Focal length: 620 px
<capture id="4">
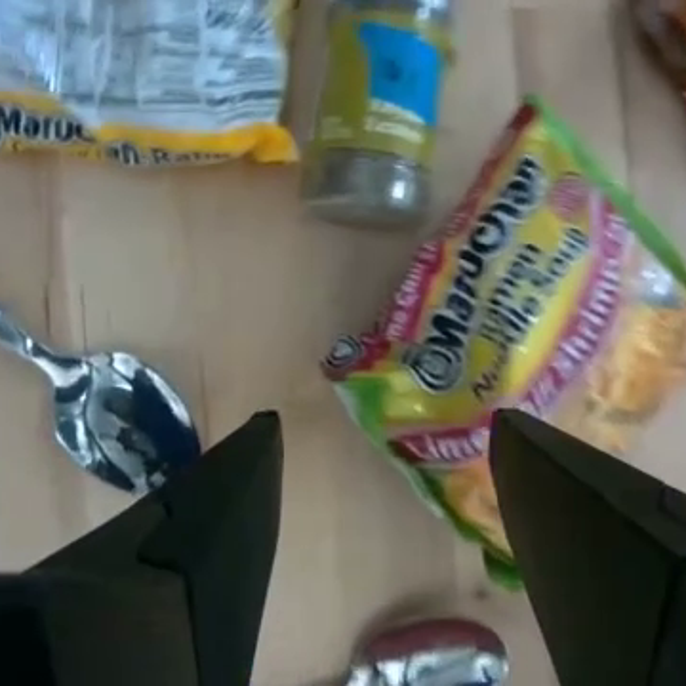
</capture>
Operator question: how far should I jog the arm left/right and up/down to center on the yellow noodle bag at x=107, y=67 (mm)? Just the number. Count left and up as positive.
(+84, +69)

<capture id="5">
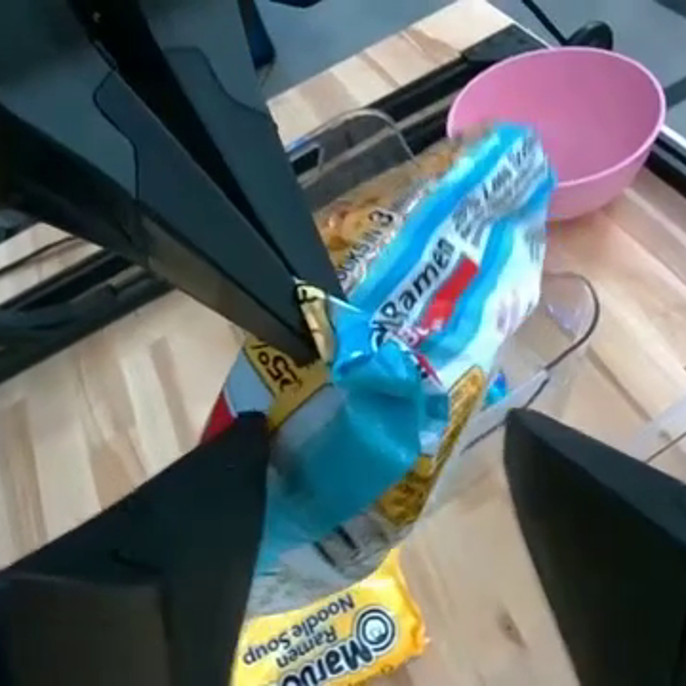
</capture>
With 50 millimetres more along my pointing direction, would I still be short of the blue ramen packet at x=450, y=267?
No

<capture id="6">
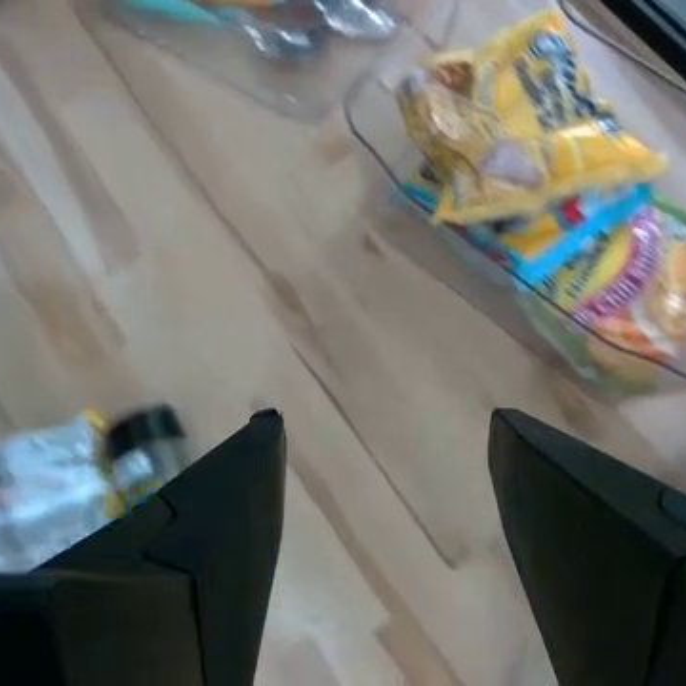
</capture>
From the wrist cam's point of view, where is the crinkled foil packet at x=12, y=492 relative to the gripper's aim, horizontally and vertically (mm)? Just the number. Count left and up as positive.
(+191, -140)

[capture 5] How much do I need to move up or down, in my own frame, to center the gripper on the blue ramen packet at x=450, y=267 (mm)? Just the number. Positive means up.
+27

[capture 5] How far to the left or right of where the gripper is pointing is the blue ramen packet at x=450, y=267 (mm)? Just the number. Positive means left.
-11

